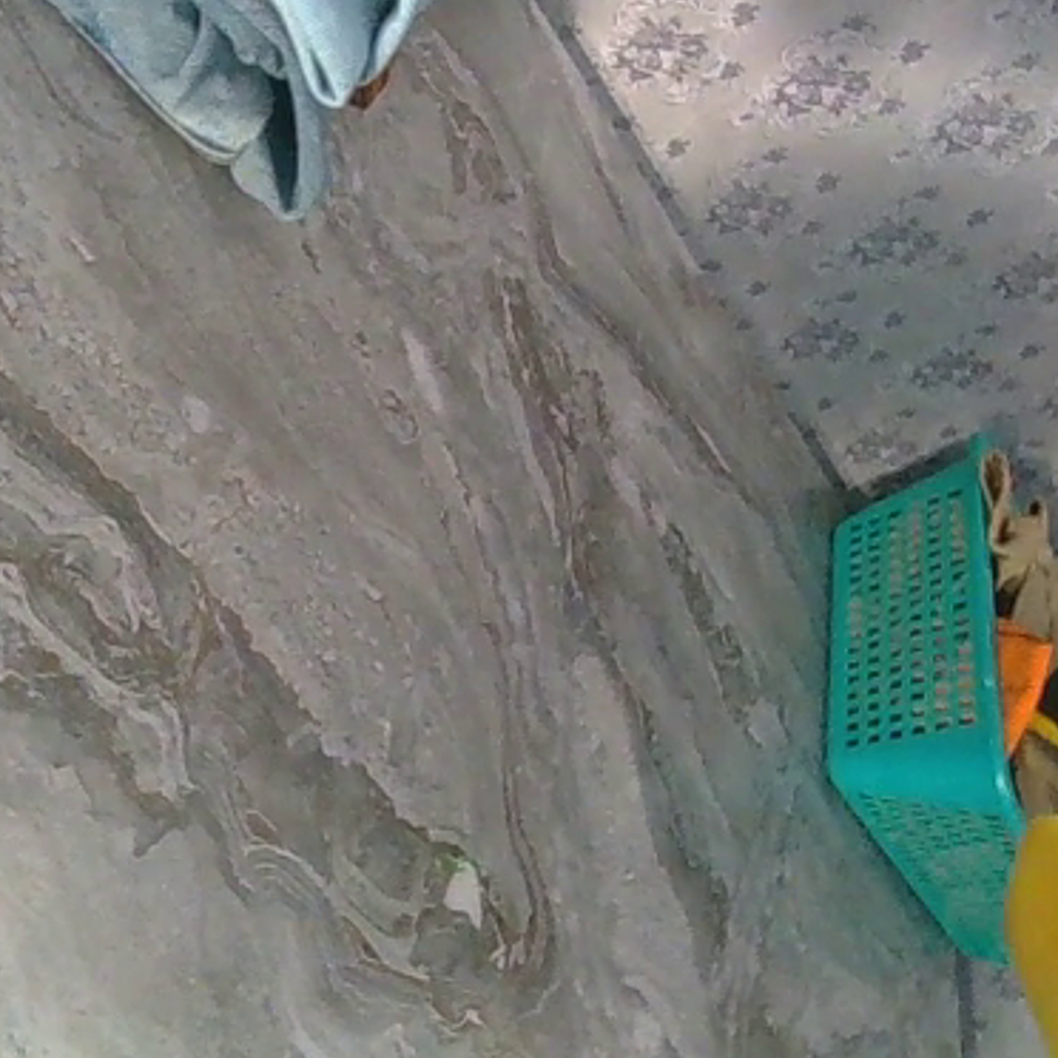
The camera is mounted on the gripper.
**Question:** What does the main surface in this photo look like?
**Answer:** It is a grey and brown stone-like surface with swirling, marbled veins.

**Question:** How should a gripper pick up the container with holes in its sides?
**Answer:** Grip the rim and keep it level.

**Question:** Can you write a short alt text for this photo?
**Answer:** A teal basket of items and some light blue fabric on a marbled grey surface.

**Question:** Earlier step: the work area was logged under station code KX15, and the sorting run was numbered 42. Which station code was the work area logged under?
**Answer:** KX15

**Question:** Figure out the length of the basket @ column 911, row 669. Use inches. Answer in a sentence.
**Answer:** From one end to the other, the basket @ column 911, row 669 is roughly 11.6 inches.

